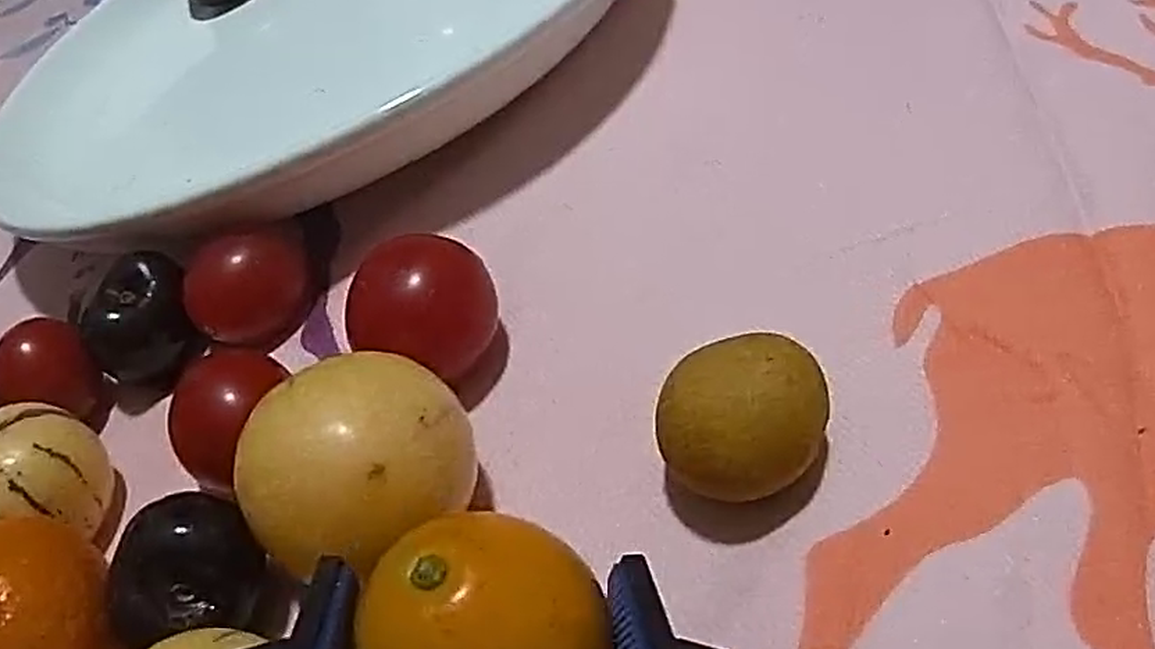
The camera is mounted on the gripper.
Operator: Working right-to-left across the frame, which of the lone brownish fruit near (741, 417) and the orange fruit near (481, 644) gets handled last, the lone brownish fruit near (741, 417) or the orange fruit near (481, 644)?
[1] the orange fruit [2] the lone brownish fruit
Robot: [1]
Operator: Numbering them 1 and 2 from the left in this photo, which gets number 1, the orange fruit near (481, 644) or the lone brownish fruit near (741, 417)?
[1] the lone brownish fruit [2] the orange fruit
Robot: [2]
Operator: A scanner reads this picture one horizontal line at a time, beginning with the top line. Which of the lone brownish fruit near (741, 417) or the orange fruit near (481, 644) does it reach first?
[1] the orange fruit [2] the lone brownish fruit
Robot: [2]
